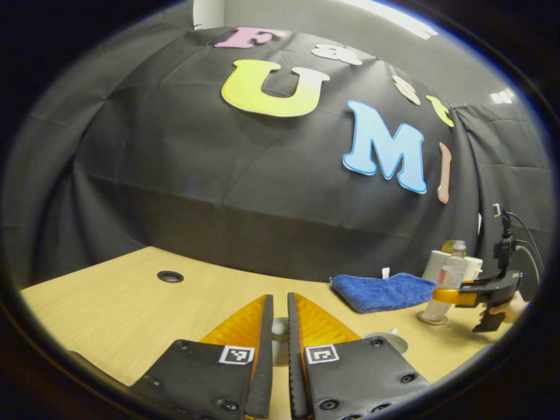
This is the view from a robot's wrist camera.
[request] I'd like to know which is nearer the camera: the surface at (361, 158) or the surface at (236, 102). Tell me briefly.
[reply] The surface at (236, 102) is in front.
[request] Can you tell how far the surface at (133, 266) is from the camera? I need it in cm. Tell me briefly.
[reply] Maybe 31 cm.
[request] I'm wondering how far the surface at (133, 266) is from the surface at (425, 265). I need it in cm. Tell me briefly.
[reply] Approximately 100 cm.
